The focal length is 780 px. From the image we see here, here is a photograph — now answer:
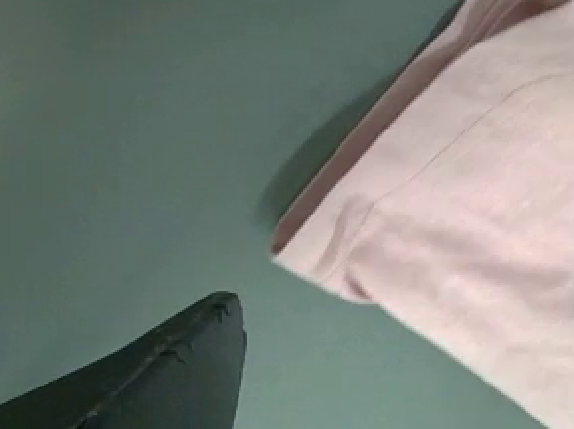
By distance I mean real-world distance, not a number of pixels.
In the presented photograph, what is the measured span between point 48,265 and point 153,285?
30 mm

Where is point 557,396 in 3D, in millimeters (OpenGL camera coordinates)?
(103, -70, -285)

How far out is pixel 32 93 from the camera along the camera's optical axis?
0.218 metres

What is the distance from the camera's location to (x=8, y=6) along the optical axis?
8.17 inches

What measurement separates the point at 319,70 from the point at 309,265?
58mm

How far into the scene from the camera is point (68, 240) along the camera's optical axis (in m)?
0.239

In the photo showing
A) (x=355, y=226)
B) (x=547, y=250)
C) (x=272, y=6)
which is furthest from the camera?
(x=547, y=250)

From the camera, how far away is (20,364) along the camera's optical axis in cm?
25.6

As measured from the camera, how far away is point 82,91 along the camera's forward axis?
21.9 centimetres

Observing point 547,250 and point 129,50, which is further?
point 547,250

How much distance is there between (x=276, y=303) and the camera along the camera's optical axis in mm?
256

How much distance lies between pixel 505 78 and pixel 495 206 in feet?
0.154

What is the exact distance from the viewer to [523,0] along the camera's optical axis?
0.706 feet

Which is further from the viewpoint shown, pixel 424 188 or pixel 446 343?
pixel 446 343

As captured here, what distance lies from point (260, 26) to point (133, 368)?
13.1 centimetres

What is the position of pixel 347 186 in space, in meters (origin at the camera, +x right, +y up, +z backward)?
(0.018, 0.008, -0.226)

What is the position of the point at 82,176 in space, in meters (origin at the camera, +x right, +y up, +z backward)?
(-0.057, 0.011, -0.230)

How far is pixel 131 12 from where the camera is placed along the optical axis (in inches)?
8.30

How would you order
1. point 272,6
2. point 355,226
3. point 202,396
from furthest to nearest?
point 355,226 > point 272,6 > point 202,396

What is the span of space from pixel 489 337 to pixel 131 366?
184 millimetres

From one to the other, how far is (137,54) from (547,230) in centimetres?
14.1

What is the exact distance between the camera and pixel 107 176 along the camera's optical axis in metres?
0.231

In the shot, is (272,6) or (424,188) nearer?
(272,6)
